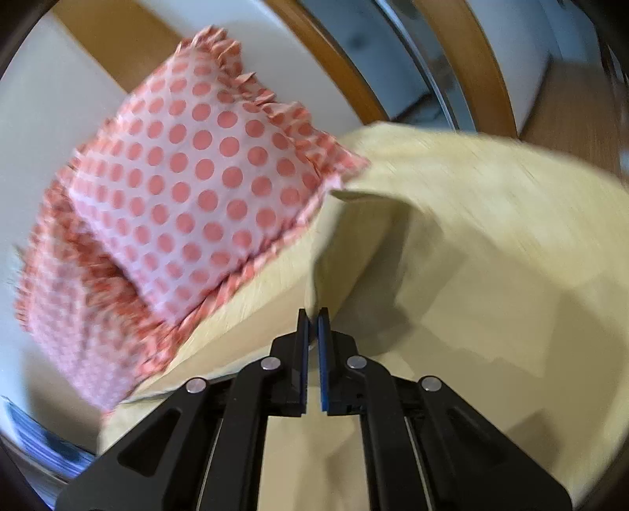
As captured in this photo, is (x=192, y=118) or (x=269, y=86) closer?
(x=192, y=118)

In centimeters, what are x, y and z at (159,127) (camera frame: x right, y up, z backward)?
(-21.4, 18.2, -25.1)

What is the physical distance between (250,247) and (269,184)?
0.088 meters

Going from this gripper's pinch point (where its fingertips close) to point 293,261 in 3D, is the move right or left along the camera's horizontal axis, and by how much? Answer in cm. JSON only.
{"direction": "left", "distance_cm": 2.5}

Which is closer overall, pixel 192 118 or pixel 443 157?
pixel 443 157

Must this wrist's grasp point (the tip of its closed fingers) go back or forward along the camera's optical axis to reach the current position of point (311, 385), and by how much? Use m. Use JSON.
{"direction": "forward", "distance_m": 0.031}

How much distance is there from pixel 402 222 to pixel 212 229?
9.12 inches

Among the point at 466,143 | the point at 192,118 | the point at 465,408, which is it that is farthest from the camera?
the point at 192,118

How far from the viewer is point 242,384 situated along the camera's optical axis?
2.60 inches

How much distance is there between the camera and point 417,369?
12.5cm

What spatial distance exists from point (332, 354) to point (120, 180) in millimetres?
367

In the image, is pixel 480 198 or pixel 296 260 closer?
pixel 480 198

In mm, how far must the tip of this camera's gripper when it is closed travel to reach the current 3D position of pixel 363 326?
55

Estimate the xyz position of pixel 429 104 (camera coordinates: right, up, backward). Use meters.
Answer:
(1.185, 1.564, -1.895)

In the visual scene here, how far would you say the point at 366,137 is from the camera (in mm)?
364

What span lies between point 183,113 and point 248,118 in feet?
0.313

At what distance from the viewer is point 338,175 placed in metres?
0.310

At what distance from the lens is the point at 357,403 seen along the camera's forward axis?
0.218ft

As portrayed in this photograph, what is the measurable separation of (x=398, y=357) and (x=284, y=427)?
0.327 ft

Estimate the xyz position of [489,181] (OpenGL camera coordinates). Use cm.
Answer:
(15.5, 6.8, -16.4)

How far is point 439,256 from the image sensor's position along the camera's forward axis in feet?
0.527

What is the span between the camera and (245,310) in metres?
0.279

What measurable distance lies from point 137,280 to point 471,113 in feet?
5.143

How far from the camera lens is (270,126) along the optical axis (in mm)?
299

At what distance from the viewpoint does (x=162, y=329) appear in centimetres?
38.3

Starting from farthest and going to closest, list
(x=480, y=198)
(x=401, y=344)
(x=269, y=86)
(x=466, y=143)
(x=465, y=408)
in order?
1. (x=269, y=86)
2. (x=466, y=143)
3. (x=480, y=198)
4. (x=401, y=344)
5. (x=465, y=408)

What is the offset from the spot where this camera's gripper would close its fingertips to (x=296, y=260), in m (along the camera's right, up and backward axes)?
(-0.021, 0.034, -0.145)
